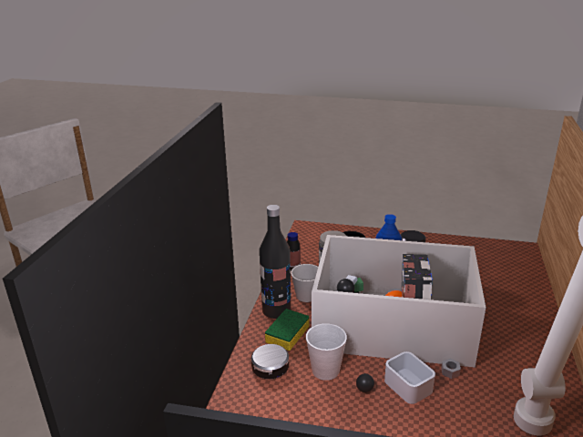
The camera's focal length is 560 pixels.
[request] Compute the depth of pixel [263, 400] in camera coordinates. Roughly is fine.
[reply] 1.2m
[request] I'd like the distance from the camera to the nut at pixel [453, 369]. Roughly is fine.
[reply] 1.2m
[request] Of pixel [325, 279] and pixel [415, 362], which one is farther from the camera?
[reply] pixel [325, 279]
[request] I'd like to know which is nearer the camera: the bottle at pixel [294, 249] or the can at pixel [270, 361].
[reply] the can
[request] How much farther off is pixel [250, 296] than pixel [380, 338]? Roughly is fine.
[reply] 1.5m
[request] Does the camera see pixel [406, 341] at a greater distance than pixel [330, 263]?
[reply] no
